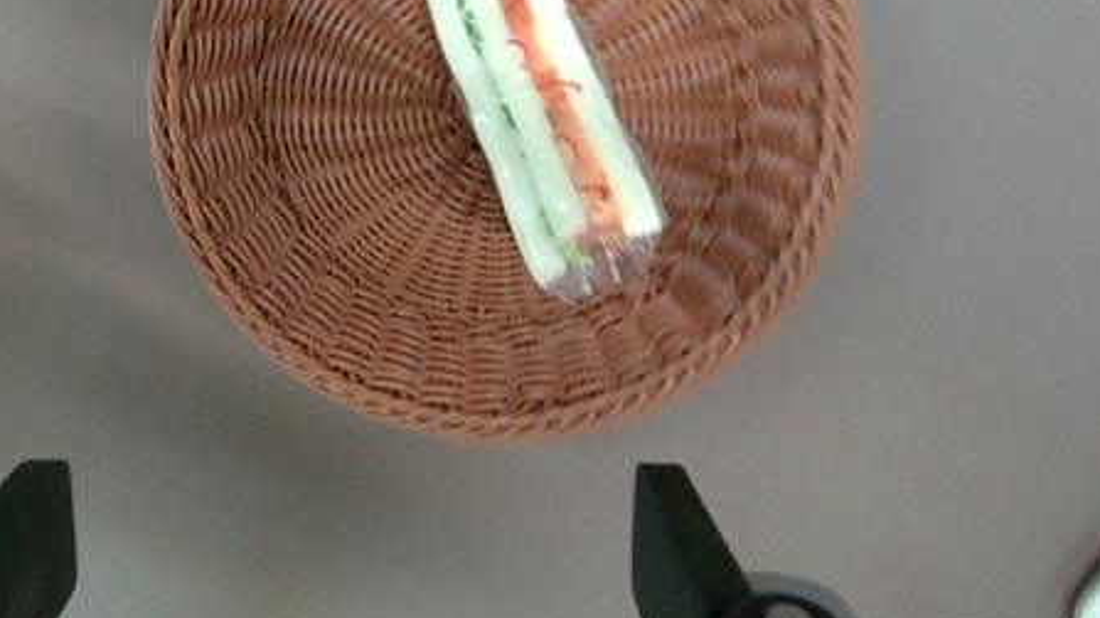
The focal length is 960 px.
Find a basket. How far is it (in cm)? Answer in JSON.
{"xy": [281, 185], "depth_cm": 45.6}
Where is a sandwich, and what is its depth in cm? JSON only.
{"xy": [542, 116], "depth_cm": 35.0}
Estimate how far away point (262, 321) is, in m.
0.427
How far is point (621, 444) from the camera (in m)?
0.496
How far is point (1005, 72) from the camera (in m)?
0.429
